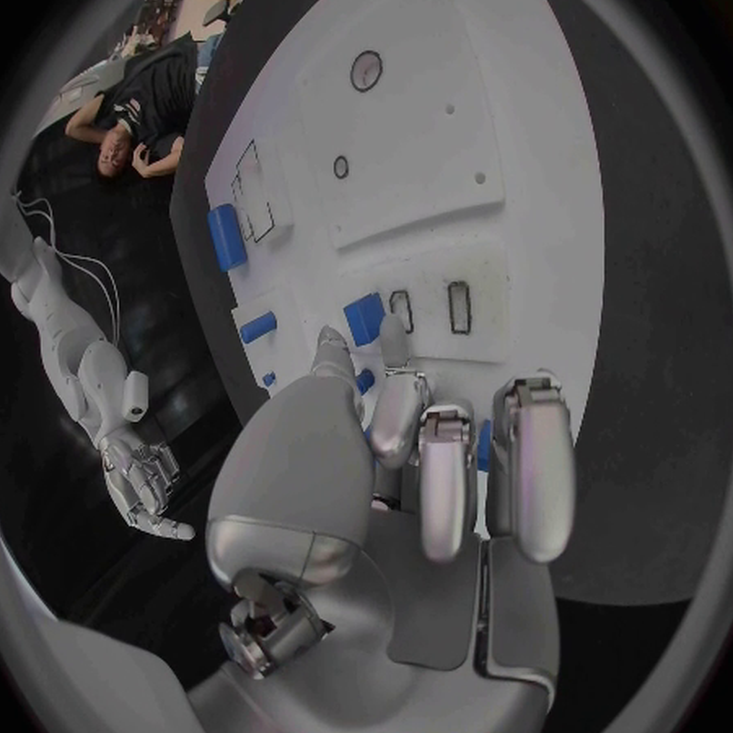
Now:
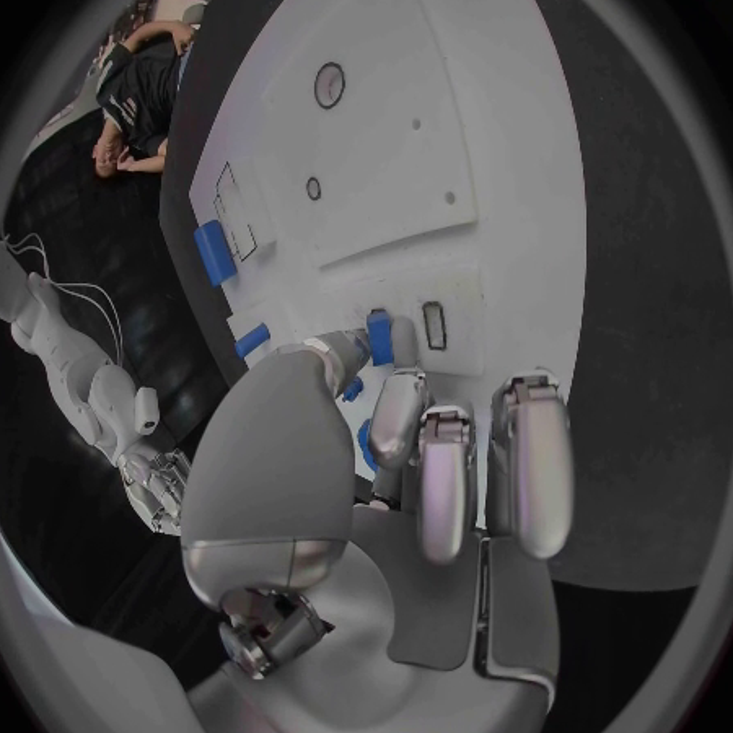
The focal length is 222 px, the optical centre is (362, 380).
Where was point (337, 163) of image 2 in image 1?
[368, 143]
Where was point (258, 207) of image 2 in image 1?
[278, 188]
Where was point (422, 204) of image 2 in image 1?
[453, 183]
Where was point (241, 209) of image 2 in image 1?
[262, 188]
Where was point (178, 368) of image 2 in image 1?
[174, 368]
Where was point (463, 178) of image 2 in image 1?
[492, 161]
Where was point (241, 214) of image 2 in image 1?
[261, 192]
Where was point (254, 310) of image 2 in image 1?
[262, 298]
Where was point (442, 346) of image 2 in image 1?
[466, 329]
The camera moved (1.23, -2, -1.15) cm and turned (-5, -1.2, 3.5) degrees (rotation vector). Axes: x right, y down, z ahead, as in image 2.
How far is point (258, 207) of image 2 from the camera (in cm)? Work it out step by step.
Match in image 1: (278, 188)
Lens distortion: too large to triangulate
Estimated depth ≈ 14.9 cm
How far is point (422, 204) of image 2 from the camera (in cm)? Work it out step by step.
Match in image 1: (453, 183)
Lens distortion: too large to triangulate
Estimated depth ≈ 8.9 cm
